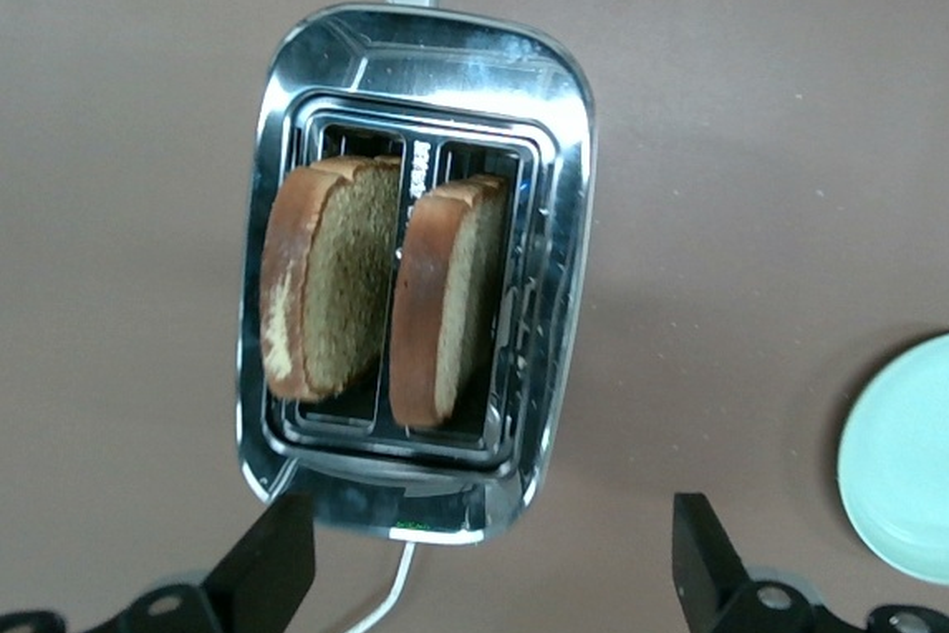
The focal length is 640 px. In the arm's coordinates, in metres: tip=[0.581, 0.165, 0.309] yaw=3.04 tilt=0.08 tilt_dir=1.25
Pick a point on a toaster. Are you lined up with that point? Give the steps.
Toaster: at (563, 159)
Where the gripper would land: (518, 353)
Gap right in the image ≈ 0.022 m
Gap up in the image ≈ 0.087 m
Image right, in the arm's axes = (cos(yaw), sin(yaw)) = (cos(3.04), sin(3.04)) = (-0.995, 0.101)
Image up, in the arm's axes = (-sin(yaw), cos(yaw)) = (-0.101, -0.995)
Move = gap right * image right + gap up * image up = 0.022 * (-0.995, 0.101) + 0.087 * (-0.101, -0.995) = (-0.031, -0.084) m
Target = tip + move = (0.581, 0.165) + (-0.031, -0.084) = (0.550, 0.081) m
Distance to move = sqrt((-0.031)^2 + (-0.084)^2) = 0.090 m
Lined up (within 0.02 m)? 0.090 >= 0.02, so no
